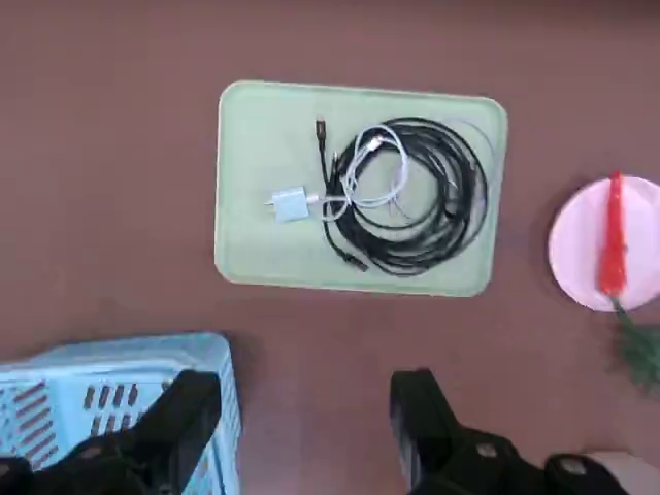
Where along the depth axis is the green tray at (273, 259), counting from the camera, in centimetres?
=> Looking through the camera, the green tray at (273, 259) is about 55 centimetres away.
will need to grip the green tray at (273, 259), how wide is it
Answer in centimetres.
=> The span of the green tray at (273, 259) from edge to edge is 27 centimetres.
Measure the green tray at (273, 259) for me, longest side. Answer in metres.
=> Based on the photo, the length of the green tray at (273, 259) is estimated at 0.38 metres.
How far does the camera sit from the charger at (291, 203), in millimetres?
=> Looking through the camera, the charger at (291, 203) is about 540 millimetres away.
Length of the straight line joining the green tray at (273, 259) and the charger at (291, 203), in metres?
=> The real-world distance between the green tray at (273, 259) and the charger at (291, 203) is approximately 0.08 metres.
